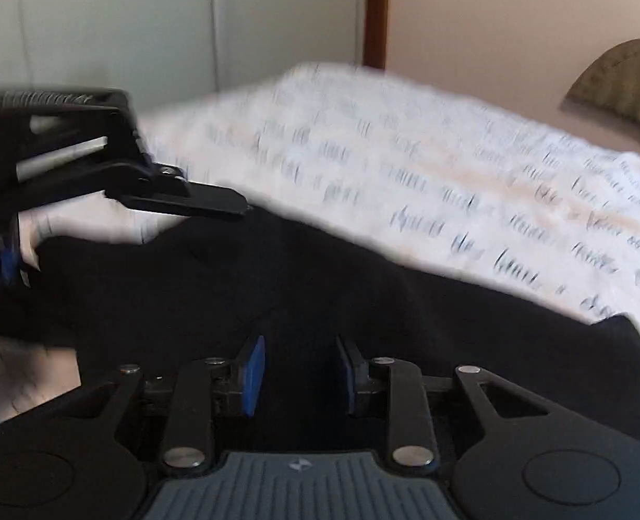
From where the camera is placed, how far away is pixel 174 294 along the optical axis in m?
0.177

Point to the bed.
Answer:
(461, 173)

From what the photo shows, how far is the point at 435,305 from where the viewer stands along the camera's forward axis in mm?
192

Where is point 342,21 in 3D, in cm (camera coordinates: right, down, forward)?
(9.3, -85.5, 121.4)

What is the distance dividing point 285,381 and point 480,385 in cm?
8.1

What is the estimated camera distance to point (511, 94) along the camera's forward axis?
3.975ft

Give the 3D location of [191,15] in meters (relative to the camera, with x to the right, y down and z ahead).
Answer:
(-0.297, -0.580, 0.757)

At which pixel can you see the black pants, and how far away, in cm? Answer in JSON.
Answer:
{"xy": [304, 278], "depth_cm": 19.2}

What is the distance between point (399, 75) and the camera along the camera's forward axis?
144.8 centimetres

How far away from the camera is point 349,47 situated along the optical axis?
130.7 cm

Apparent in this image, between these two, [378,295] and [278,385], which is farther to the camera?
[378,295]

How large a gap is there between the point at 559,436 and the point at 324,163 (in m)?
0.380

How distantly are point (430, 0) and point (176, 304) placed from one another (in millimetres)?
1520

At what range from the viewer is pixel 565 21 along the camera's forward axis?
0.944 m

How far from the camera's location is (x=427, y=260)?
290 mm

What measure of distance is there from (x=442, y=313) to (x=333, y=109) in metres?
0.449

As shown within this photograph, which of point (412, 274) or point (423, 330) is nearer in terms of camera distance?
point (423, 330)

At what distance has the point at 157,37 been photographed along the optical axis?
2.358ft

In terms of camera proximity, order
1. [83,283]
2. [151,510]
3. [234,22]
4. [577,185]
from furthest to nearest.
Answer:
[234,22], [577,185], [83,283], [151,510]
